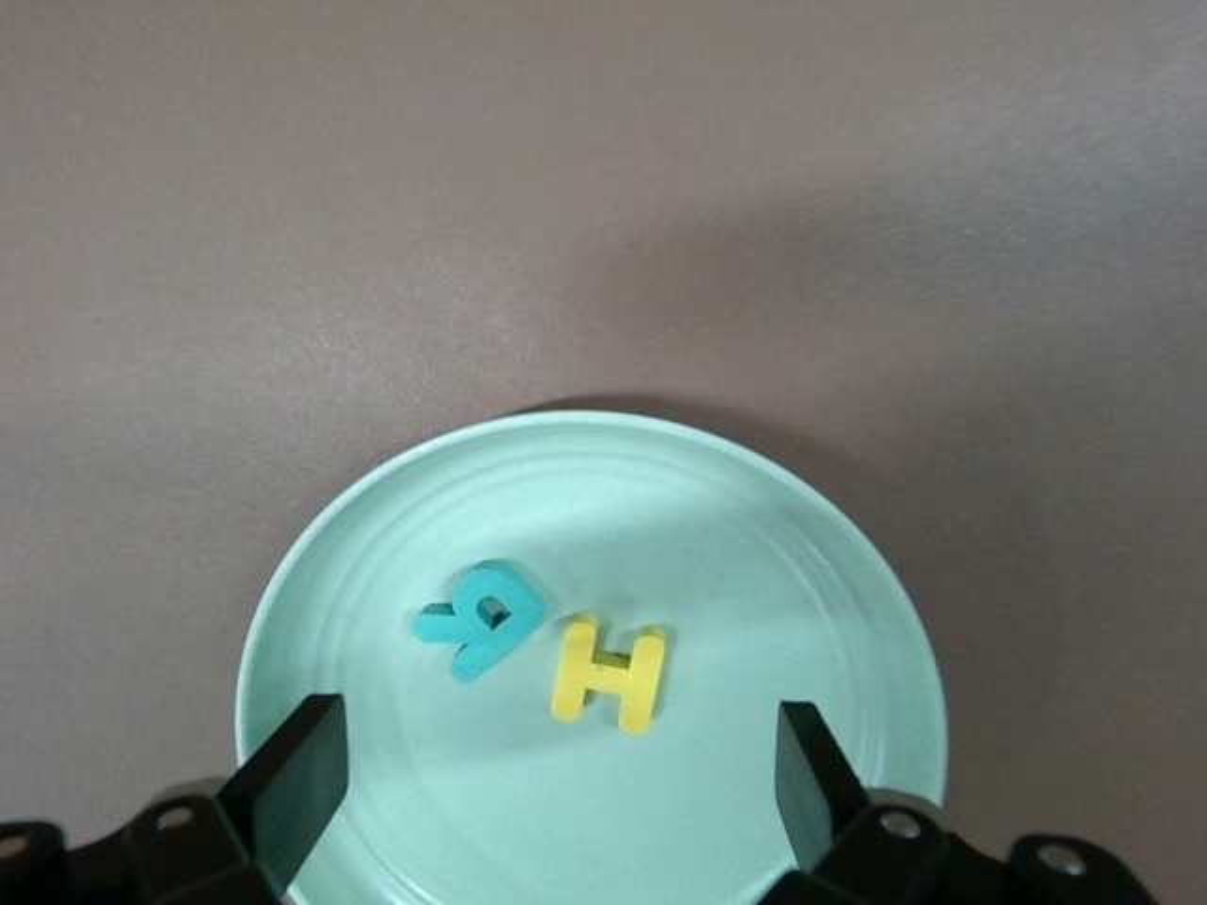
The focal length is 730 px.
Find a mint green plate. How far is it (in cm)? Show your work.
Location: (638, 519)
Opposite edges: (244, 658), (932, 658)
Span in pixels = 932 - 244 = 688 px
Real span ≈ 18.8 cm
Depth = focal length × real span / span in pixels = 730 × 18.8 / 688 = 19.9 cm
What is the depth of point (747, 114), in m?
0.20
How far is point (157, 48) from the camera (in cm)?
20.0
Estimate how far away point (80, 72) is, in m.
0.20
